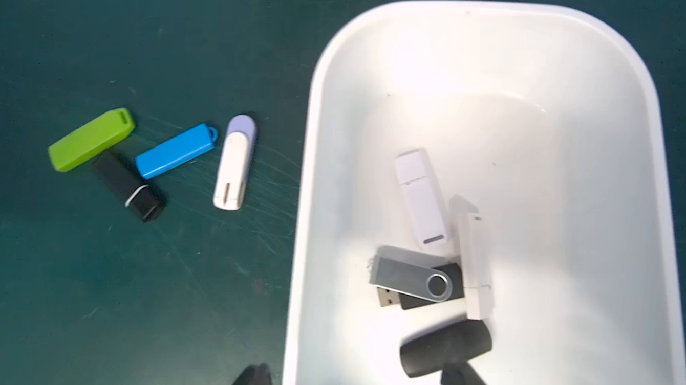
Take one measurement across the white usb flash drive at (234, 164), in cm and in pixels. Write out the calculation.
Physical size ~ 6.2 cm
Endpoints: (226, 209), (244, 115)
Size in the image = sqrt((244 - 226)**2 + (209 - 115)**2) = 96 px
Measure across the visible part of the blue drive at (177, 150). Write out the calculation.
Physical size ~ 5.8 cm
Endpoints: (138, 170), (216, 131)
Size in the image = sqrt((216 - 138)**2 + (170 - 131)**2) = 87 px
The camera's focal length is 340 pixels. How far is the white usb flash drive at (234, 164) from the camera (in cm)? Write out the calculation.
Depth = focal length * physical size / size in the image = 340 * 6.2 / 96 = 22.0 cm
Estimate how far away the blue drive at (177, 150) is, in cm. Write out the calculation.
Depth = focal length * physical size / size in the image = 340 * 5.8 / 87 = 22.7 cm
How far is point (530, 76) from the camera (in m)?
0.213
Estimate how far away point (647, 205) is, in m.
0.162
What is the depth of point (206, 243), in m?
0.232
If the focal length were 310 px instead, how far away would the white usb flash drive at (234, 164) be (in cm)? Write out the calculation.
Depth = focal length * physical size / size in the image = 310 * 6.2 / 96 = 20.0 cm
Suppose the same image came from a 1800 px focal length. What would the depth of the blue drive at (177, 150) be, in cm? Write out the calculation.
Depth = focal length * physical size / size in the image = 1800 * 5.8 / 87 = 120.0 cm
